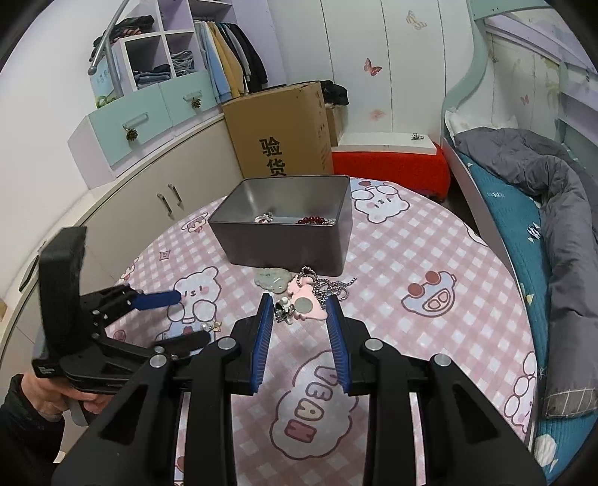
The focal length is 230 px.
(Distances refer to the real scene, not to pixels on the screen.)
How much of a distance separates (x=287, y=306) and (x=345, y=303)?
56 mm

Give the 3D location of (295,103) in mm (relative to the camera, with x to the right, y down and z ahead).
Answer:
(-15, -605, 870)

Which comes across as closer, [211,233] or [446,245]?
[446,245]

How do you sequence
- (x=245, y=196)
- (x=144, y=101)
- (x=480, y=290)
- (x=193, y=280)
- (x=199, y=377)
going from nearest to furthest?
(x=199, y=377), (x=480, y=290), (x=193, y=280), (x=245, y=196), (x=144, y=101)

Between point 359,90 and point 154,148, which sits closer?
point 154,148

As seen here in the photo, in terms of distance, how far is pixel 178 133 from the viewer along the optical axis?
0.890 meters

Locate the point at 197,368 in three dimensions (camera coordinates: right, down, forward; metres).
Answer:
(-0.033, 0.041, 0.063)

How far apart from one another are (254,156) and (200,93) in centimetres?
47.2

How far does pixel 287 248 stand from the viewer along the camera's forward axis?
0.750 ft

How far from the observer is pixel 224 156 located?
1.090 meters

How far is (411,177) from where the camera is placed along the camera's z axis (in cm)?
128.4

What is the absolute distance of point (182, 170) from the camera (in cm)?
85.4

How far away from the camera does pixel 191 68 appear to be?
0.893m

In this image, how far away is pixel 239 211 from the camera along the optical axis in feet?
0.966

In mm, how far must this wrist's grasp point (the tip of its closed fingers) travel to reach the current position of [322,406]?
92

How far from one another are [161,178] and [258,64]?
3.463 feet

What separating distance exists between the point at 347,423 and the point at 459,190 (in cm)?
179.7

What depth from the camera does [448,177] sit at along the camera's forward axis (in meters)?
1.192

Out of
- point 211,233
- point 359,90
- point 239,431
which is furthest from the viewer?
point 359,90

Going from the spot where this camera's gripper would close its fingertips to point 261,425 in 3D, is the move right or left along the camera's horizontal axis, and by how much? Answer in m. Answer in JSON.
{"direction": "left", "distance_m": 0.030}

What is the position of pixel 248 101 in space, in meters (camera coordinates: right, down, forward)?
(-0.229, -0.656, 0.901)

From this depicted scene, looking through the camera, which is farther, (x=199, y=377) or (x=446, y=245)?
(x=446, y=245)

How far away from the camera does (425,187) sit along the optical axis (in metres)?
1.297

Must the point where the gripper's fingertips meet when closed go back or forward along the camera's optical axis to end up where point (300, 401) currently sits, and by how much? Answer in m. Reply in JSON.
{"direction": "forward", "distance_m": 0.022}

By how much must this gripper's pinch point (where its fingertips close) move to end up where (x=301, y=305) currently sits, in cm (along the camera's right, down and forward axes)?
(0.2, 2.2, 8.6)

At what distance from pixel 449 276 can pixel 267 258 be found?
198 millimetres

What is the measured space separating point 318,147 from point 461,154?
83.1cm
